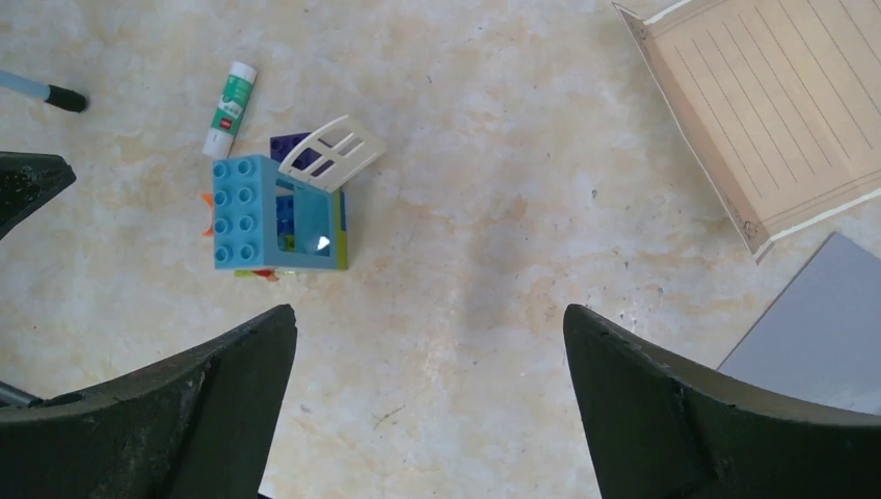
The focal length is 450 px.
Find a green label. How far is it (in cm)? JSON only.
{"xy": [237, 90], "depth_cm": 37.1}
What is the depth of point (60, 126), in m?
0.422
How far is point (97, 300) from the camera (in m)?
0.403
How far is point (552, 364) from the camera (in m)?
0.329
